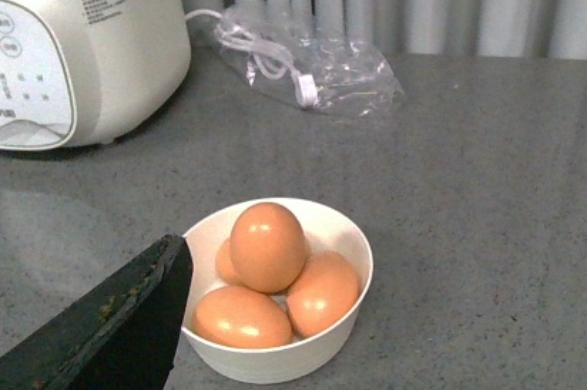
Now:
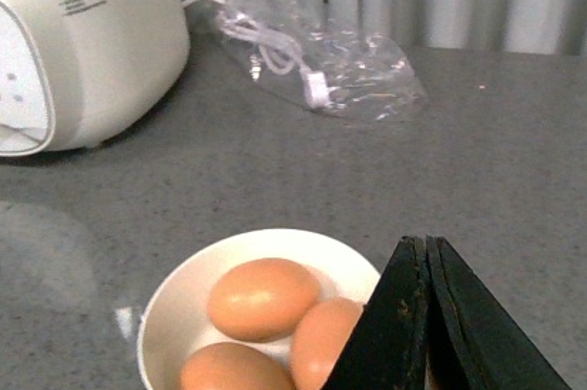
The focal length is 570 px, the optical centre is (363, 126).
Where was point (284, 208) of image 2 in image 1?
[279, 190]
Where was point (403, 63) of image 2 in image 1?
[384, 65]
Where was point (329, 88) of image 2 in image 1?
[318, 88]
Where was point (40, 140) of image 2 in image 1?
[63, 134]
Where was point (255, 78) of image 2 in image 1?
[251, 83]
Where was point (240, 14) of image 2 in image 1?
[235, 27]
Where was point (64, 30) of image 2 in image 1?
[86, 37]
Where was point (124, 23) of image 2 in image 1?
[136, 31]
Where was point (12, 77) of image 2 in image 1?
[40, 79]
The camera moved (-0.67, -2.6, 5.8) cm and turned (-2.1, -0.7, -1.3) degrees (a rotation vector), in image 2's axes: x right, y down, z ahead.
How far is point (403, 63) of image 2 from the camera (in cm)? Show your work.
Match in image 1: (384, 65)
Lens distortion: small
Without the rotation = (384, 65) rotated by (2.1, 0.7, 1.3) degrees = (393, 44)
Shift in y = 44 - 63 = -19 px
Pixels from centre = 44 - 126 = -82 px
Depth = (focal length · move down - pixels from centre · move ahead) / shift = (570 · (-2.6) - (-82) · 5.8) / (-19) = (-1482 - (-475.6)) / (-19) = -1006.4 / (-19) = 53.0 cm
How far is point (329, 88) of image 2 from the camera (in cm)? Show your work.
Match in image 1: (318, 88)
Lens distortion: small
Without the rotation = (318, 88) rotated by (2.1, 0.7, 1.3) degrees = (326, 66)
Shift in y = 66 - 88 = -22 px
Pixels from centre = 66 - 126 = -60 px
Depth = (focal length · move down - pixels from centre · move ahead) / shift = (570 · (-2.6) - (-60) · 5.8) / (-22) = (-1482 - (-348)) / (-22) = -1134 / (-22) = 51.5 cm
